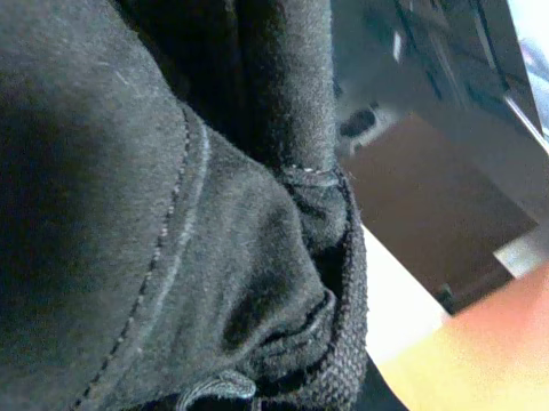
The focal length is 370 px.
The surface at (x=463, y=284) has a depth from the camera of 1.17 m.
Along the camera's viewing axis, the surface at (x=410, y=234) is 1.24 m out.
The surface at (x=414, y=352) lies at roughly 1.12 m from the camera.
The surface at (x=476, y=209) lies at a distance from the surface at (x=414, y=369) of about 0.56 m.
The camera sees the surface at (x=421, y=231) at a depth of 1.24 m.
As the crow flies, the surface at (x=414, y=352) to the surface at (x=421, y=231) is 0.39 m.
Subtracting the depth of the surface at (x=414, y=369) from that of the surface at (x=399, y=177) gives 0.27 m.
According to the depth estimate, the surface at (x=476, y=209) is 1.23 m from the camera.
